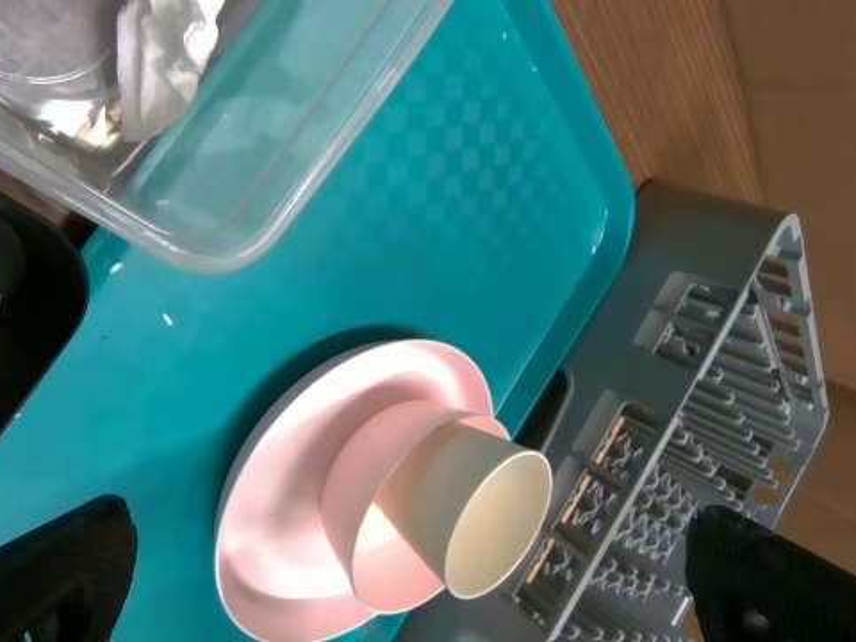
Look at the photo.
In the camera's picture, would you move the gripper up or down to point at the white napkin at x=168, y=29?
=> up
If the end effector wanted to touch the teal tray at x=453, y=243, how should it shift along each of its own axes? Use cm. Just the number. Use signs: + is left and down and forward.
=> (-2.3, 3.3, 24.4)
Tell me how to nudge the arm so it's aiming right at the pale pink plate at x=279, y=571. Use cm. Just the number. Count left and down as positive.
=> (7.3, 19.1)
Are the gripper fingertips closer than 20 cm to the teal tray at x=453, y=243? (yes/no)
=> No
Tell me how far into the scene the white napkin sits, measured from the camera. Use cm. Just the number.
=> 16.7
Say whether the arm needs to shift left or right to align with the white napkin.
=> left
